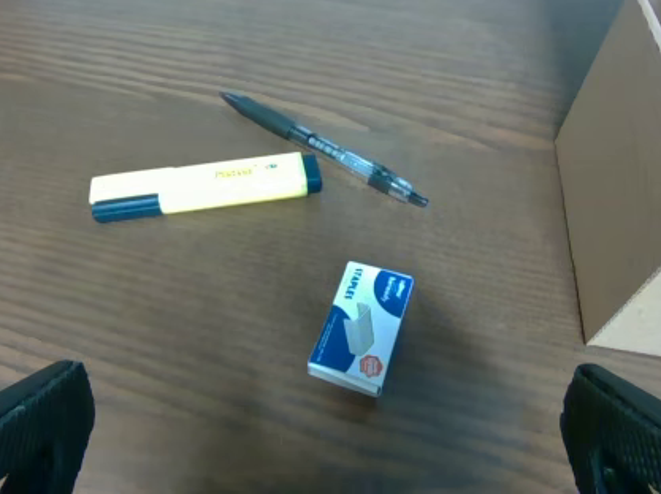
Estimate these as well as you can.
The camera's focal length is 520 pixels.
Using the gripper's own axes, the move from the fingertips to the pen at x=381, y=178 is 3.1 cm to the right, 3.5 cm down and 18.7 cm forward.
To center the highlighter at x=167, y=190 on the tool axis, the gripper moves 7.8 cm to the left and 3.3 cm down.
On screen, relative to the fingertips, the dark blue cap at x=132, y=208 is higher.
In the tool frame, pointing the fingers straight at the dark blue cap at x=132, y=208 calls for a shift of 9.5 cm to the left and 4.0 cm down.
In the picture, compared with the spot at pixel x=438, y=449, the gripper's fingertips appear higher.
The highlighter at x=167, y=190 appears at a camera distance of 25.9 cm.
